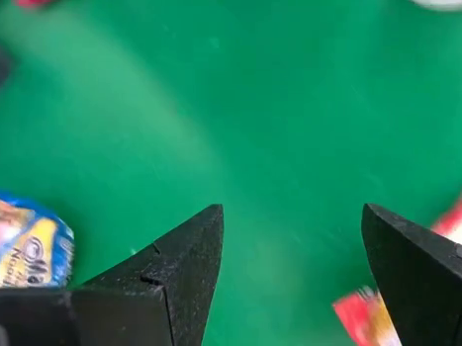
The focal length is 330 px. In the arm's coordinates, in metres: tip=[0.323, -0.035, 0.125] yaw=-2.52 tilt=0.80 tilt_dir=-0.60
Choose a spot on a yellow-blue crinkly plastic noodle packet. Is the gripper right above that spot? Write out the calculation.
Yellow-blue crinkly plastic noodle packet: pixel (16, 243)
Going straight down, the gripper lands at: (347, 260)
Error right in the image ≈ -0.262 m
Error up in the image ≈ 0.017 m
Image right, in the arm's axes = (cos(yaw), sin(yaw)) = (cos(-2.52), sin(-2.52)) = (-0.813, -0.582)
Image up, in the arm's axes = (-sin(yaw), cos(yaw)) = (0.582, -0.813)
Move = error right * image right + error up * image up = -0.262 * (-0.813, -0.582) + 0.017 * (0.582, -0.813) = (0.223, 0.139) m
Target = tip + move = (0.323, -0.035) + (0.223, 0.139) = (0.546, 0.104) m
Length of the move = sqrt(0.223^2 + 0.139^2) = 0.263 m
Lined up (within 0.02 m)? 0.263 >= 0.02, so no
